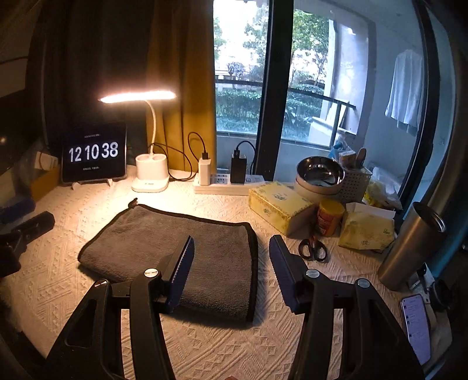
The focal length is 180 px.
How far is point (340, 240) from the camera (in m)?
0.30
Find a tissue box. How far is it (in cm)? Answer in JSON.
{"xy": [273, 201], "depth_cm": 35.5}
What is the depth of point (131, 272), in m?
0.21
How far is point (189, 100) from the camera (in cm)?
41.3
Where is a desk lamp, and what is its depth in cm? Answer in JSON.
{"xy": [151, 178], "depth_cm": 47.1}
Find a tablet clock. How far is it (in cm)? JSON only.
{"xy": [93, 150], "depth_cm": 42.8}
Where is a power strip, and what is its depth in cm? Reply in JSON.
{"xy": [220, 186], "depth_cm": 45.3}
